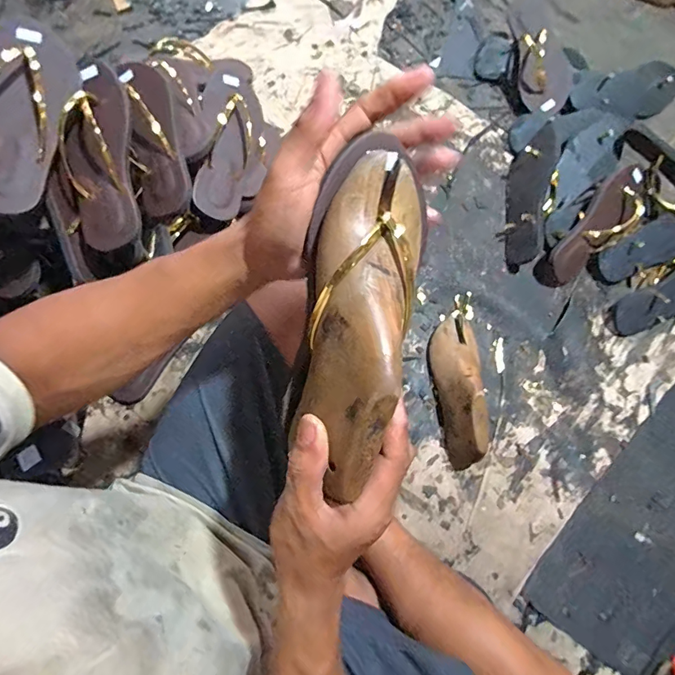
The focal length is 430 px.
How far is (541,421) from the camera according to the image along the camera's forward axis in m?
0.685

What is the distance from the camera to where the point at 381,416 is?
0.260 meters

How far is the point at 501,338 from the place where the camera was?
718 millimetres

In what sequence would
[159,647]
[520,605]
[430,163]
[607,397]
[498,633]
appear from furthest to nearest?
[607,397] → [520,605] → [498,633] → [430,163] → [159,647]

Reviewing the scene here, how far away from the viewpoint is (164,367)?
2.246 feet

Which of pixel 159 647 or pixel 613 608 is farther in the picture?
pixel 613 608

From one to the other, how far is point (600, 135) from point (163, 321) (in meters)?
0.815

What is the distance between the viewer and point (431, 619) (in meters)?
0.468

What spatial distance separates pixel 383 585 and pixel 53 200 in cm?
62.0

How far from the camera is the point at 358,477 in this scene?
0.908 feet

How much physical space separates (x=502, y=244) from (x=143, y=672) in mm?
742

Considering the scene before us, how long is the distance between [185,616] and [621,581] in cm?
61.7

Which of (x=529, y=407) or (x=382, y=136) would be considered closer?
(x=382, y=136)

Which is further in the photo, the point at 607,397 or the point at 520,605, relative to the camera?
the point at 607,397

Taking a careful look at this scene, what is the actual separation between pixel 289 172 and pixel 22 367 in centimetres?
23.6

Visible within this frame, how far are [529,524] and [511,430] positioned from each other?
137mm

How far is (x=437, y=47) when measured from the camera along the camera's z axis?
0.869 meters

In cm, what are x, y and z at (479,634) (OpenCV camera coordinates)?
(14.6, 30.4, 44.3)

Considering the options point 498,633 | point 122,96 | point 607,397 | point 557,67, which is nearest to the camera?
point 498,633

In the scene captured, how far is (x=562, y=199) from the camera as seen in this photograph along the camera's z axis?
0.753m

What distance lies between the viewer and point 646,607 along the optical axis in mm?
602

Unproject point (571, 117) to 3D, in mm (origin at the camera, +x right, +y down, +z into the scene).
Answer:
(425, -399, 764)

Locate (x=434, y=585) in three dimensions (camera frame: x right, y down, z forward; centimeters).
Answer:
(11.0, 27.8, 48.5)
